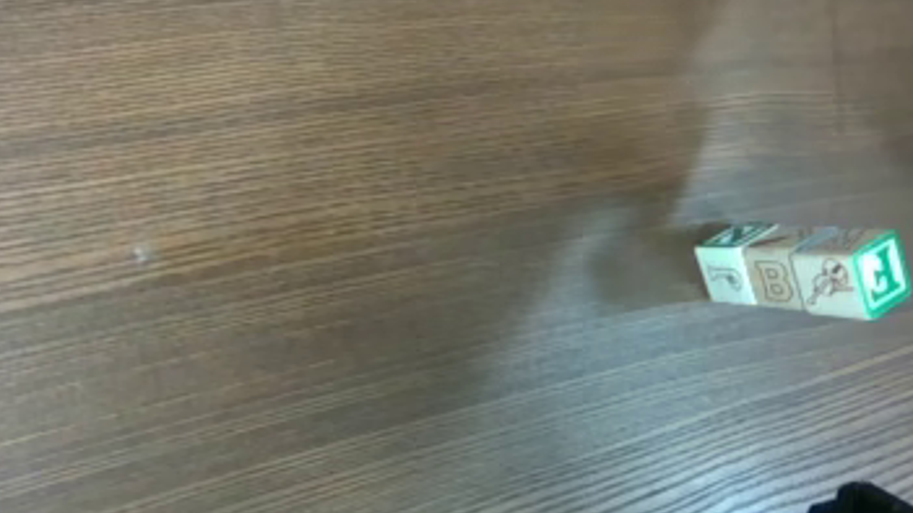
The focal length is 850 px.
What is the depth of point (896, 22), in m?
0.478
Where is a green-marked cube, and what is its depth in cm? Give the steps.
Pixel: (846, 266)
Opposite edges: (841, 230), (861, 319)
Apparent span = √((861 − 841)² + (319 − 230)²) = 91 px
Actual span ≈ 3.8 cm
Depth = focal length × actual span ÷ apparent span = 850 × 3.8 ÷ 91 = 35.5 cm
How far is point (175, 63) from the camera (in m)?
0.319
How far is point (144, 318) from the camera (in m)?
0.313
